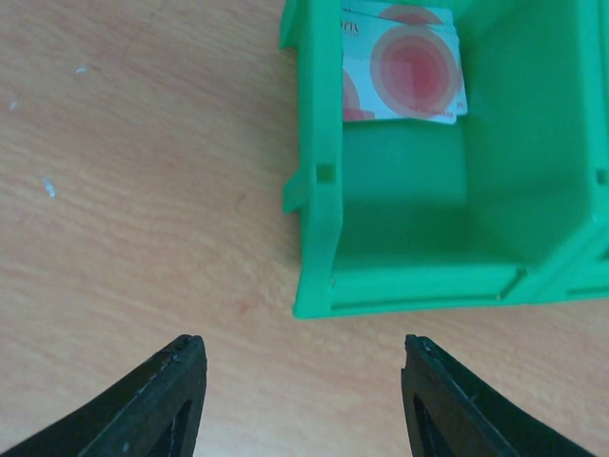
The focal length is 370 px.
Query: Judging from the image, how far is the red blotch at [403, 71] from the spot at pixel [122, 351]?
Result: 208 mm
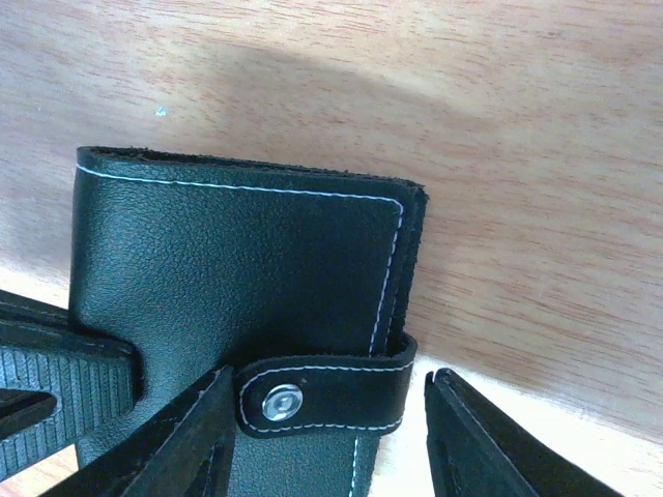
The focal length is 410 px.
Query: Judging from the image, how far is the card holder at [238, 259] from the spot at pixel [426, 281]?
Result: 51 mm
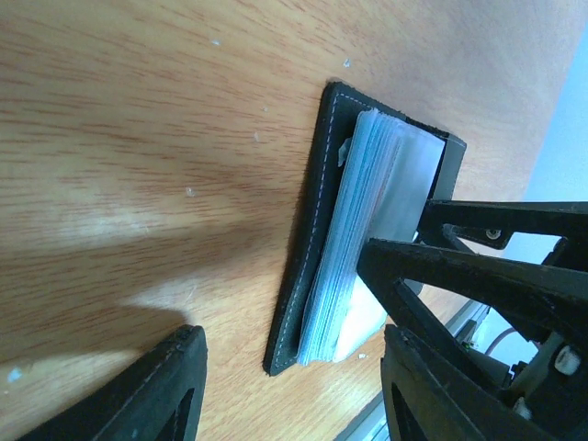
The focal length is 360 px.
Query: Judging from the image, how far is the sleeves at [377, 203] from the spot at pixel [410, 60]?
Result: 65 mm
